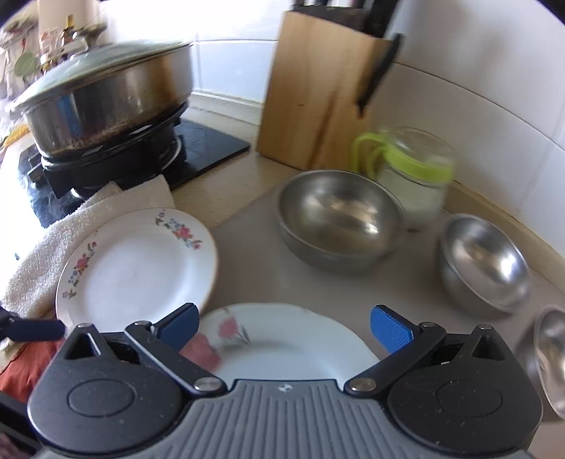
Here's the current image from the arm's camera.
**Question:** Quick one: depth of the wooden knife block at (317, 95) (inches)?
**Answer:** 10.5 inches from the camera.

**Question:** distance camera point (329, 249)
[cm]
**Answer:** It's about 24.8 centimetres away.

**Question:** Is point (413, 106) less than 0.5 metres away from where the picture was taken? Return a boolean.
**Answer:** True

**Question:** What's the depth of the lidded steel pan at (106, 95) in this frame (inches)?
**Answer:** Maybe 7.8 inches.

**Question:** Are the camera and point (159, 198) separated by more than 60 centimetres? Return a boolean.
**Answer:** False

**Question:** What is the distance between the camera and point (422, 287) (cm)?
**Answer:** It's 22.8 centimetres away.

